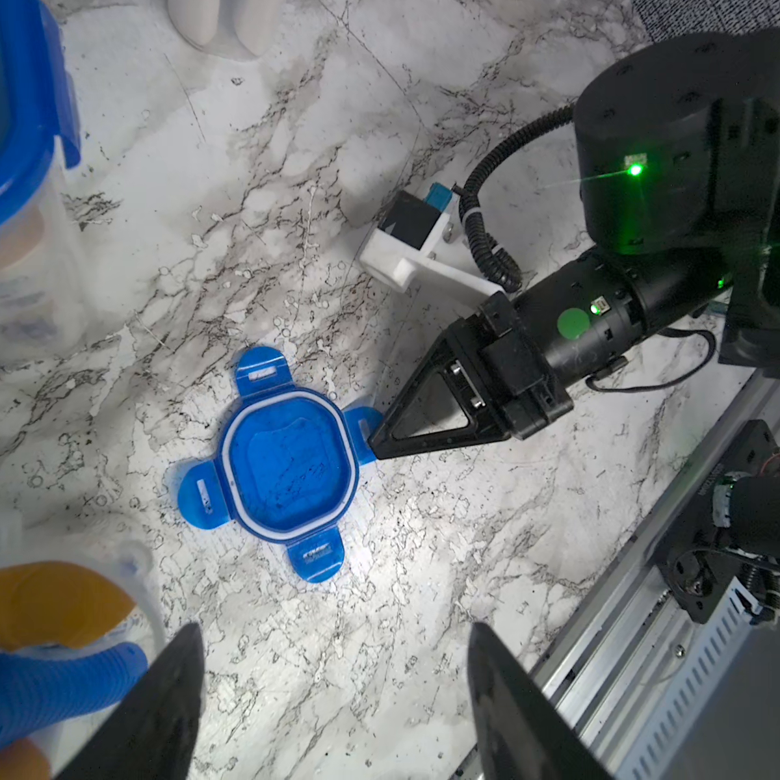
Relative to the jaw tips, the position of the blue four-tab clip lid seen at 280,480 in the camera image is higher.
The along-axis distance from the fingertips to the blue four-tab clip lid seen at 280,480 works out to 139 mm.
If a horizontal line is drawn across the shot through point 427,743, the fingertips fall above it.
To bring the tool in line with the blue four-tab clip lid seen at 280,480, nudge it left.
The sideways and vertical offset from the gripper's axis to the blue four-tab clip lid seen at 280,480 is 26 mm to the left and 64 mm down.
